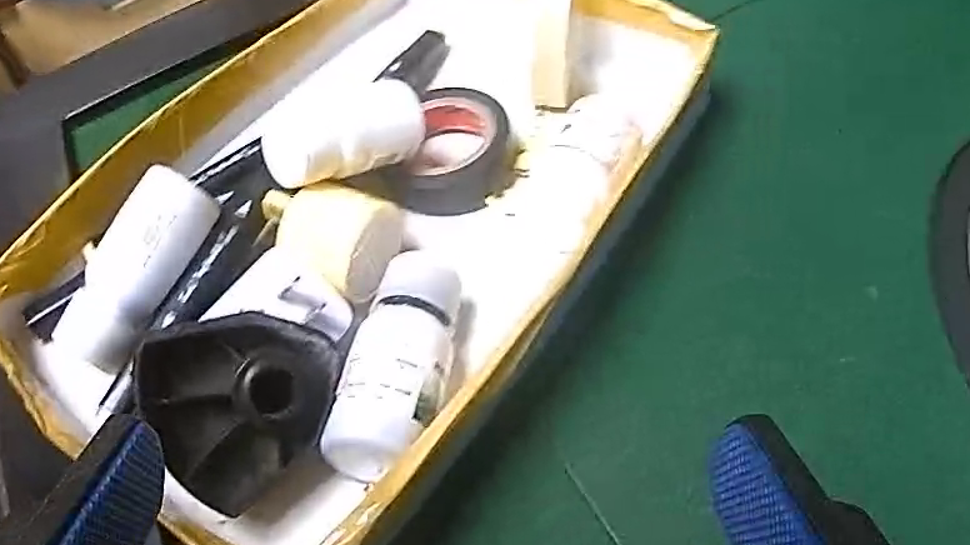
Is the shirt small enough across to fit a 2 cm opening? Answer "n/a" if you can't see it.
n/a

What's the depth to the black ribbed knob? Answer in a sentence. Answer "n/a" if you can't see it.
The depth is 19.3 cm.

